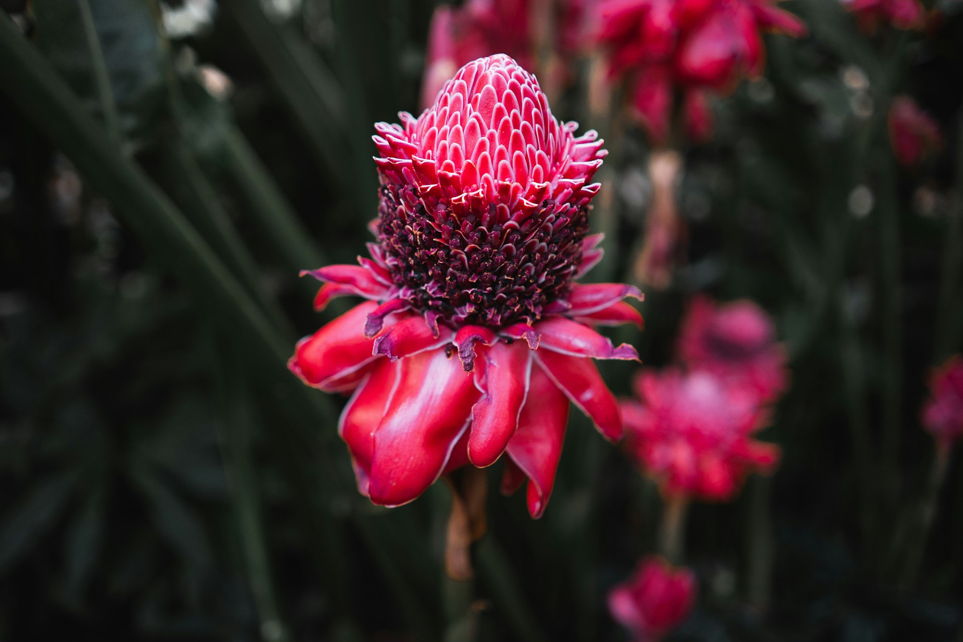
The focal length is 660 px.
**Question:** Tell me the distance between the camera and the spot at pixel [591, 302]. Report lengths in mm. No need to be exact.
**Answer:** I'd estimate 237 mm.

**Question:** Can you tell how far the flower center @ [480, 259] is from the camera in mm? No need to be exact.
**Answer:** Roughly 216 mm from the viewpoint.

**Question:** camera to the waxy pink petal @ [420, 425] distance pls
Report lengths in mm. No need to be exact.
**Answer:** Looks like 204 mm.

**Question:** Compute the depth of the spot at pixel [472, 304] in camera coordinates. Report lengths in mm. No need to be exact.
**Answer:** Roughly 221 mm from the viewpoint.

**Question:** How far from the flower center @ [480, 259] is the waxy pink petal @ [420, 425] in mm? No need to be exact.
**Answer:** It comes to 57 mm.

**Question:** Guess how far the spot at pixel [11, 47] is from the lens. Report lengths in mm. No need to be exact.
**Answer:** Depth: 246 mm.

